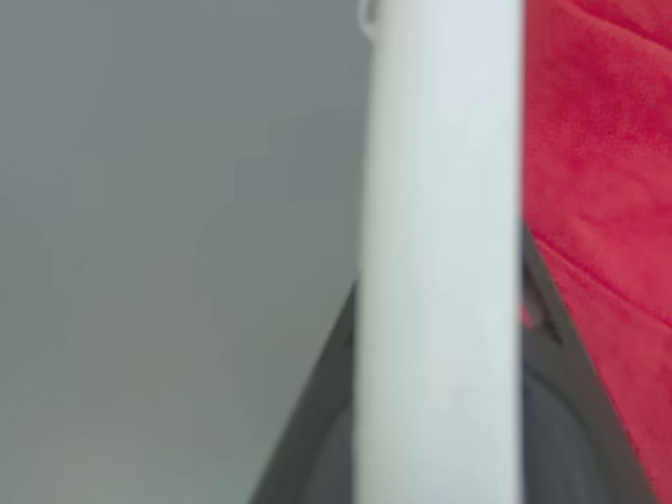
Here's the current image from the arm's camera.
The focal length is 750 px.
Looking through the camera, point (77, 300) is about 25.1 cm away.
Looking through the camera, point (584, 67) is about 12.2 cm away.
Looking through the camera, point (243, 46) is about 24.7 cm away.
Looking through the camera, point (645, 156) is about 12.0 cm away.
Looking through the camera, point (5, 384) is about 25.1 cm away.
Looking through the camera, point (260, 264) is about 25.0 cm away.
